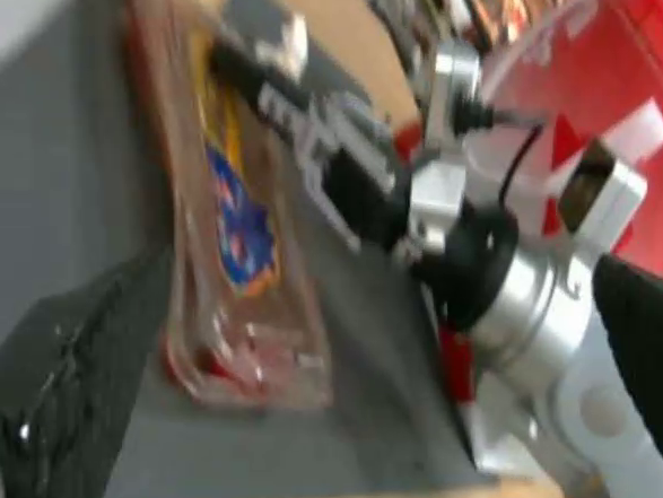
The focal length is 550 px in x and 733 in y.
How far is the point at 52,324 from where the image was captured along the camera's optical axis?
3.55 inches

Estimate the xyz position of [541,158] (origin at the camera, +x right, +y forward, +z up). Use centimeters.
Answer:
(16.5, 43.1, 5.3)

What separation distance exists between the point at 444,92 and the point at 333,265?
15.9 centimetres

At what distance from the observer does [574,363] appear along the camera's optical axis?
304 mm

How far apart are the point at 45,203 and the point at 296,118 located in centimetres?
12.9

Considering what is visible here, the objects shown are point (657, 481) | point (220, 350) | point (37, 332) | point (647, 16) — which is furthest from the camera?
point (647, 16)

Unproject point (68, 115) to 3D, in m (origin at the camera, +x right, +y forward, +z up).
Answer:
(-0.131, 0.276, 0.050)

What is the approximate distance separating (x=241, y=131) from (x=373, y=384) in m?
0.168

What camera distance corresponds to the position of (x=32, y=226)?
23.2 cm

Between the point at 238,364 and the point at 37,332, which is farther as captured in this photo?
the point at 238,364

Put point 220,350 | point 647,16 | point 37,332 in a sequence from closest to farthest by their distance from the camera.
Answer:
point 37,332
point 220,350
point 647,16

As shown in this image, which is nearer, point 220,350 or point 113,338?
point 113,338

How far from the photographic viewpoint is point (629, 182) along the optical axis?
0.286m

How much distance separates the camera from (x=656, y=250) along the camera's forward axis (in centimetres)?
40.1

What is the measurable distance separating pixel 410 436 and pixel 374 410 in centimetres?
4.2

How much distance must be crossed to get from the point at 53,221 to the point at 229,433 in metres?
0.108

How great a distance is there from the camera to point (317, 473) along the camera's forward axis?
0.306m

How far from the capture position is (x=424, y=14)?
1796 mm

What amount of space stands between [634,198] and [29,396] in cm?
29.5

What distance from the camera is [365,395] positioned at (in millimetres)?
381

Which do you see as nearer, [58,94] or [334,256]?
[58,94]

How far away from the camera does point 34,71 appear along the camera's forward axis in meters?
0.270

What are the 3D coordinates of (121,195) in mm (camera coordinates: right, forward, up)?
(-107, 282, 20)
